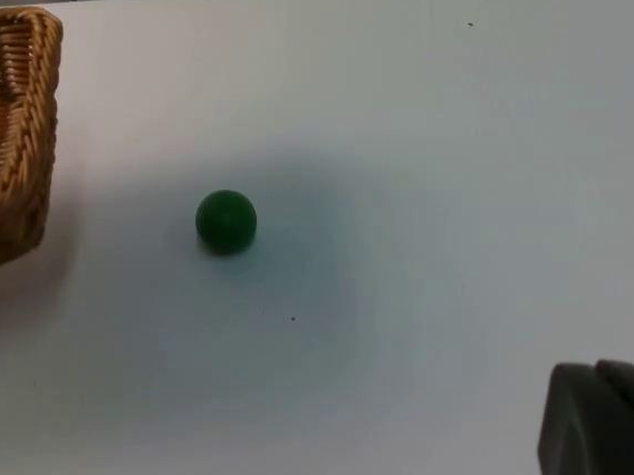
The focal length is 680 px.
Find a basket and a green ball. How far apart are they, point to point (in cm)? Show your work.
Basket: pixel (20, 39), depth ≈ 49.5 cm
Green ball: pixel (227, 219), depth ≈ 47.0 cm
Offset in the image plane ≈ 20.0 cm
Depth offset = 49.5 − 47.0 = 2.5 cm
Distance = √(offset in the image plane² + depth offset²) = √(20.0² + 2.5²) = 20.2 cm
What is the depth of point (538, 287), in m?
0.462
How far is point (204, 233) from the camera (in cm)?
47.7
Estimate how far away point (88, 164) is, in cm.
56.3
